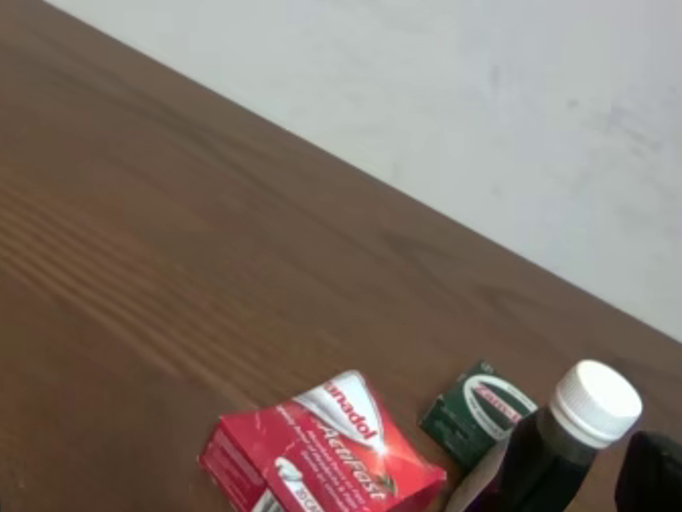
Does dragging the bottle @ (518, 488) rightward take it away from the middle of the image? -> yes
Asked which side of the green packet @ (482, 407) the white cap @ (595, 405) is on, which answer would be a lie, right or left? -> left
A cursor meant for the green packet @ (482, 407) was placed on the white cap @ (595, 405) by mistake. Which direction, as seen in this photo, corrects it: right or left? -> left
